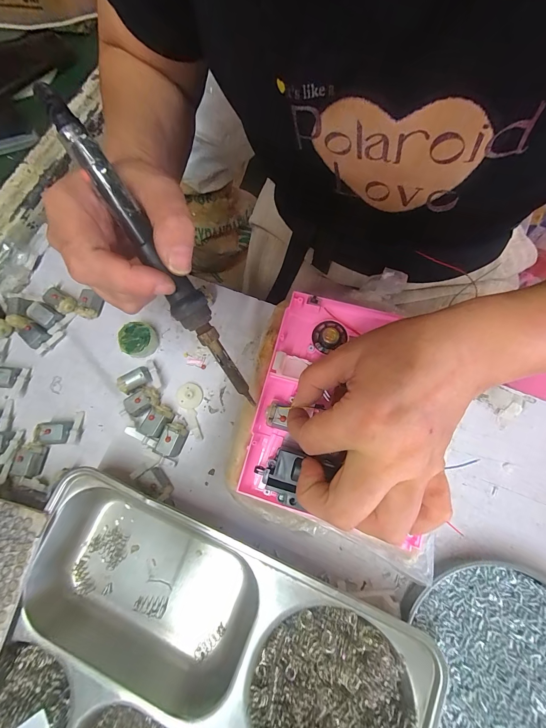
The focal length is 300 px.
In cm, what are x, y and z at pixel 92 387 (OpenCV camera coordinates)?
(-17.2, 2.3, 29.2)

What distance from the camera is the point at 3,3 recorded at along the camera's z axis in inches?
16.70

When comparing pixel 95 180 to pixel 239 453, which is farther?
pixel 239 453

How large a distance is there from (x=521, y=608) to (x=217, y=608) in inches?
8.56

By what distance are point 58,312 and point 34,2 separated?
1.542ft

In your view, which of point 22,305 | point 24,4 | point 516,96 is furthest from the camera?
point 24,4

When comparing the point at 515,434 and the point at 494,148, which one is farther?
the point at 515,434

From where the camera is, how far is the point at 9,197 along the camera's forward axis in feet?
1.129

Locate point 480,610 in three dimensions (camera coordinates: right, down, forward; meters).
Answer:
(0.147, 0.175, 0.216)

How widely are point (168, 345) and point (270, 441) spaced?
0.141 meters

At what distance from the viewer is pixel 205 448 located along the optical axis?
270mm

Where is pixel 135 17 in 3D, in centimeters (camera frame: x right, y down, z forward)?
(-10.5, -26.6, 23.4)

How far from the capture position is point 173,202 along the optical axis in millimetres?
164

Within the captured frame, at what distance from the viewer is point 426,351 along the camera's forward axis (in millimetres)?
162

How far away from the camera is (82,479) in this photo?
22.6 cm

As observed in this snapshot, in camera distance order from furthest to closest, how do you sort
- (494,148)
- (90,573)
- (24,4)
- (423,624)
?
(24,4) > (90,573) > (423,624) > (494,148)

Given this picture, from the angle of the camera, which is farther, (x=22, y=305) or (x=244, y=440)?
(x=22, y=305)

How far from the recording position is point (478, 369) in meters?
0.171

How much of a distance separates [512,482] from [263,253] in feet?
1.212

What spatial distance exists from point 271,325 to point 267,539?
0.175 meters

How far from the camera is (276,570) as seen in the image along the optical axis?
0.203 metres

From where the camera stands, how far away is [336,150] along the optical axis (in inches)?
8.04

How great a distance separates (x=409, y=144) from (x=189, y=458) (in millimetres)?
279
